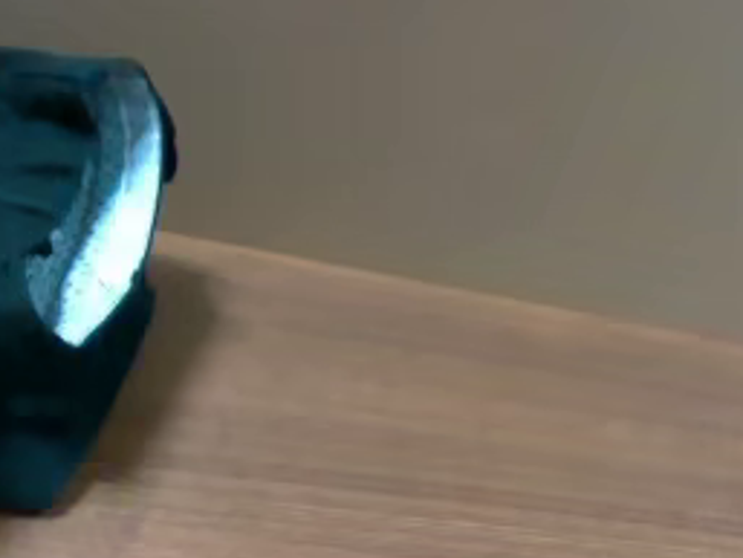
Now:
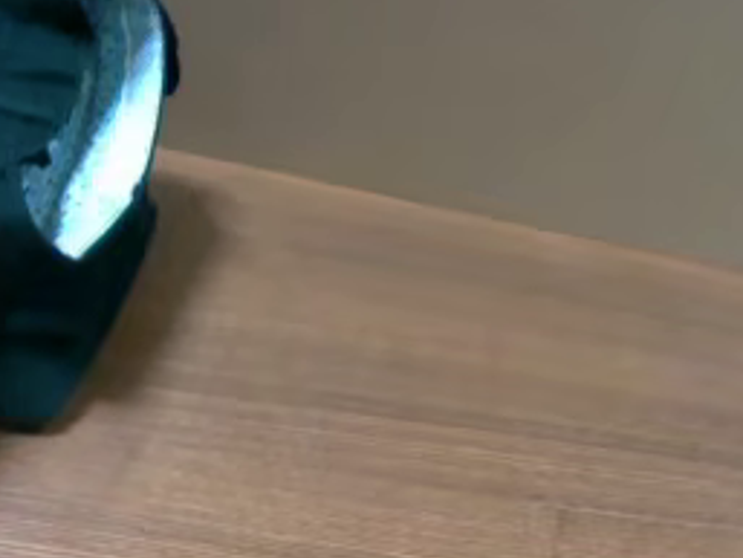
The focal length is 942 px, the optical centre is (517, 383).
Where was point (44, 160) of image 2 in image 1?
[47, 250]
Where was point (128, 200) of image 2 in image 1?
[127, 286]
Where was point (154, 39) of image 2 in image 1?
[152, 130]
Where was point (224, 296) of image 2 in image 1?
[219, 376]
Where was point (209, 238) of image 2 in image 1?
[205, 320]
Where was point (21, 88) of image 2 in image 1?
[25, 181]
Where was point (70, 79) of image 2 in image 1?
[72, 171]
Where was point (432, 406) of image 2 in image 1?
[423, 480]
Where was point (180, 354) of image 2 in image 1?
[177, 434]
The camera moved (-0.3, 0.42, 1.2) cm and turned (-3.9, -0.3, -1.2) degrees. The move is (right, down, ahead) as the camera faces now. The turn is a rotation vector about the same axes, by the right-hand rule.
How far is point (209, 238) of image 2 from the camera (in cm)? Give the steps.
Same point in image 1: (205, 320)
Lens distortion: small
With the camera's turn undone = (205, 320) rotated by (3.9, 0.3, 1.2) degrees = (210, 249)
Shift in y = 249 - 238 = 11 px
Pixels from centre = 249 - 383 = -134 px
Depth = (focal length × move down - pixels from centre × move ahead) / shift = (942 × 0.42 - (-134) × 1.2) / 11 = (395.64 - (-160.8)) / 11 = 556.44 / 11 = 50.6 cm
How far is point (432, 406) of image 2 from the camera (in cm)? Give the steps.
Same point in image 1: (423, 480)
Lens distortion: small
With the camera's turn undone = (423, 480) rotated by (3.9, 0.3, 1.2) degrees = (427, 414)
Shift in y = 414 - 406 = 8 px, too small to triangulate
Depth ≈ 42.3 cm
